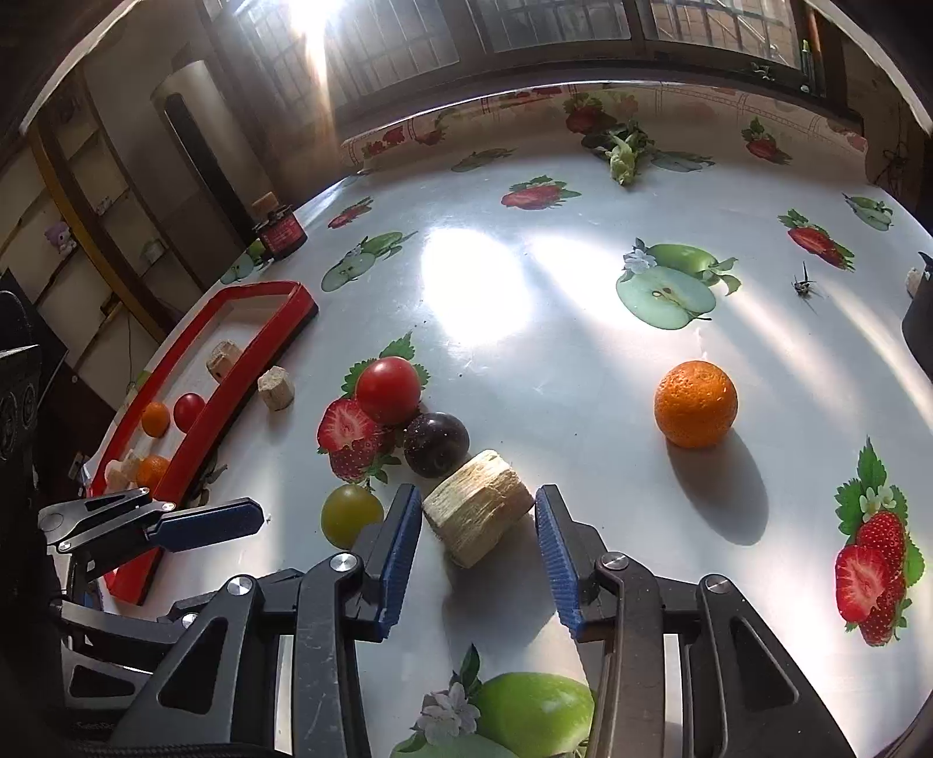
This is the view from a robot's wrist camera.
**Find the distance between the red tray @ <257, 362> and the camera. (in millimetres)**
Approximately 229 millimetres

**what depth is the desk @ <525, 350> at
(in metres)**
Approximately 0.182 metres

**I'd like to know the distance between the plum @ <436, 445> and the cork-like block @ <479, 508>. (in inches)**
Approximately 1.4 inches

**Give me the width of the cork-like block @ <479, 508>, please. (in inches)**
Approximately 1.3 inches

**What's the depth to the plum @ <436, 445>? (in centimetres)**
Approximately 14.0 centimetres

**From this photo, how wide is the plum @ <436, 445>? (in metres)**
Approximately 0.027 metres

